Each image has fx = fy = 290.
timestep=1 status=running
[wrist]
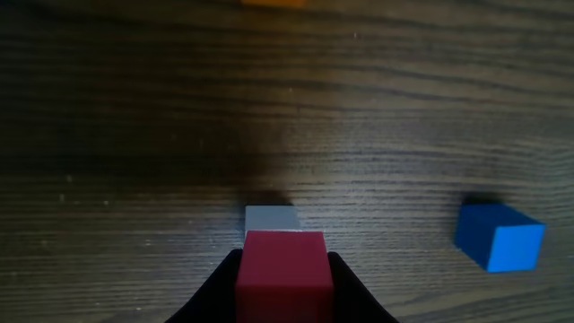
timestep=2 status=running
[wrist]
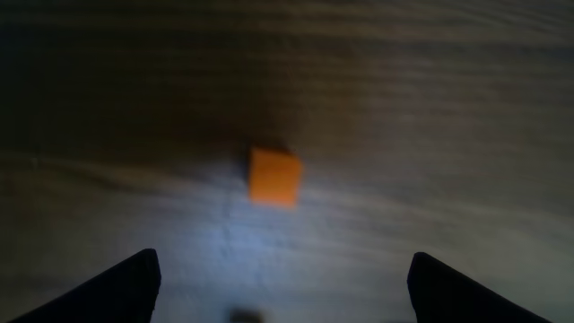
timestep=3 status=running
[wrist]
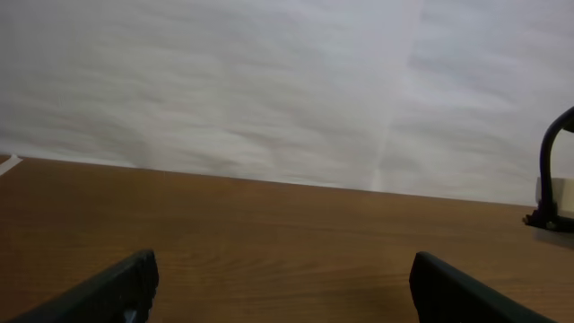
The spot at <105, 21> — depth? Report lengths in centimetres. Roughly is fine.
Estimated at 53 centimeters.

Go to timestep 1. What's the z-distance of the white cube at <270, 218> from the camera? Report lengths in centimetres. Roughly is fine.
That's 14 centimeters.

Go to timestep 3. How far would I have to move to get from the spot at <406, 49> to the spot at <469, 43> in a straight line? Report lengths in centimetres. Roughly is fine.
Around 12 centimeters, point to point.

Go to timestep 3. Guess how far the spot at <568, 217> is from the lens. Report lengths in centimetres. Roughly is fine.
Looks like 22 centimeters.

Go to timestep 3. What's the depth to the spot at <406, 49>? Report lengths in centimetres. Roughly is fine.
57 centimeters.

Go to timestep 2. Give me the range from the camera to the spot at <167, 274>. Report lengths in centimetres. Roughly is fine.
Roughly 18 centimeters.

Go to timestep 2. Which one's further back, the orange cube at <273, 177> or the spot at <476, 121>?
The spot at <476, 121> is deeper.

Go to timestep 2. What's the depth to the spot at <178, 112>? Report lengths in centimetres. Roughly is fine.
Maybe 17 centimeters.

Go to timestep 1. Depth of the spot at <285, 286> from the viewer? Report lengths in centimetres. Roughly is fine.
I'd estimate 7 centimeters.

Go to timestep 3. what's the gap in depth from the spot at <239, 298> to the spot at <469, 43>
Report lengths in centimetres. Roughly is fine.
It's 20 centimeters deeper.

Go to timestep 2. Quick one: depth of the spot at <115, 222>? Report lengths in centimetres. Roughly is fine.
Maybe 17 centimeters.

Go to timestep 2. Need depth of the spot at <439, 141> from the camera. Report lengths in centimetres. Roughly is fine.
About 19 centimeters from the camera.

